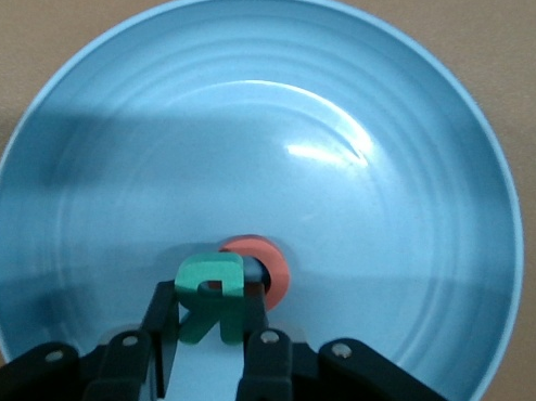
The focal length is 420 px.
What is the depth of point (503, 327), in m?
0.152
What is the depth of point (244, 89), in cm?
16.8
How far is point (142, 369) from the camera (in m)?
0.103
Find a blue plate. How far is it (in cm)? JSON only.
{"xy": [280, 116], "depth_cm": 17.0}
